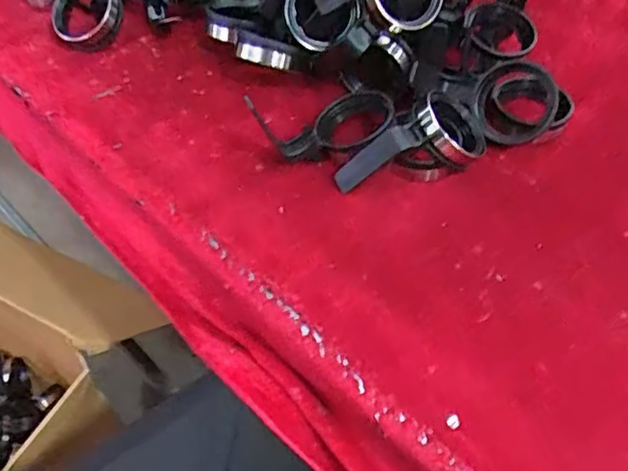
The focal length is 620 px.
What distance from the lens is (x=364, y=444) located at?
41.2 cm

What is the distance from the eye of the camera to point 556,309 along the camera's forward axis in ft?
1.473

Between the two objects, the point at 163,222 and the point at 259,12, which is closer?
the point at 163,222

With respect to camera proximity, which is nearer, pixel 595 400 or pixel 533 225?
pixel 595 400

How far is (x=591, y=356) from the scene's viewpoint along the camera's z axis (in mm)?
425

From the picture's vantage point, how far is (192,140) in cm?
56.4

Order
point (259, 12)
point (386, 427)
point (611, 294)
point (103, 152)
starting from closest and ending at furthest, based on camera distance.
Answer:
point (386, 427) < point (611, 294) < point (103, 152) < point (259, 12)

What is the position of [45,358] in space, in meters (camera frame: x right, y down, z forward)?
(-0.504, 0.231, 1.162)

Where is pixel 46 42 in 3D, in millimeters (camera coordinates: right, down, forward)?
(-293, -212, 680)

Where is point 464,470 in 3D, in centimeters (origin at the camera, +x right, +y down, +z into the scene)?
(9.0, 14.0, 36.9)

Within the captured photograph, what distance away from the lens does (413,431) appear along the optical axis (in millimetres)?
385

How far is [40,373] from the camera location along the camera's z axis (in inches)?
44.13

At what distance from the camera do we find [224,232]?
48.1cm

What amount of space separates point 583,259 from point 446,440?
0.195 m

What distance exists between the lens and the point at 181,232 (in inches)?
19.07

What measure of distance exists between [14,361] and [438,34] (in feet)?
3.118

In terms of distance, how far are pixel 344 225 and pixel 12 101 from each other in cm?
40.2

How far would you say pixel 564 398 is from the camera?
0.403m

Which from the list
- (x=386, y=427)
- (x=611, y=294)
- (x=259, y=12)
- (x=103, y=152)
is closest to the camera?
(x=386, y=427)

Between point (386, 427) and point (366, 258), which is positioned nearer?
point (386, 427)

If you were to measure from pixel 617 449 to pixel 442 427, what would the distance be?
0.107 metres

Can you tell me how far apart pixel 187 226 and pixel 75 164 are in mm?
166

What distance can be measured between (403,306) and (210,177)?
200 millimetres
